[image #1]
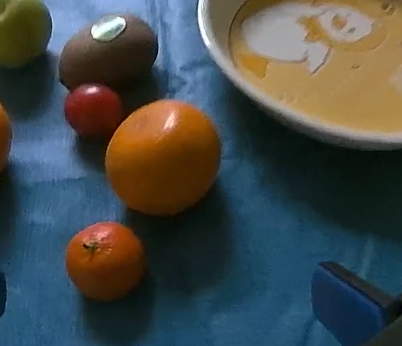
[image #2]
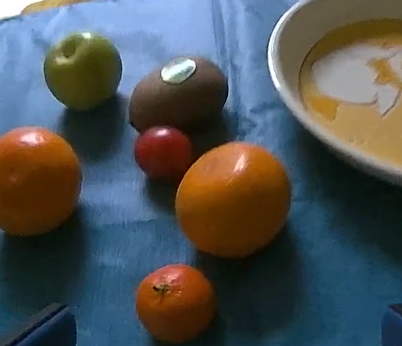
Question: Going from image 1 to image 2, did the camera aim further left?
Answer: yes

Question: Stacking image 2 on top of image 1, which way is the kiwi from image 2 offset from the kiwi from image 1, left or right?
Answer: right

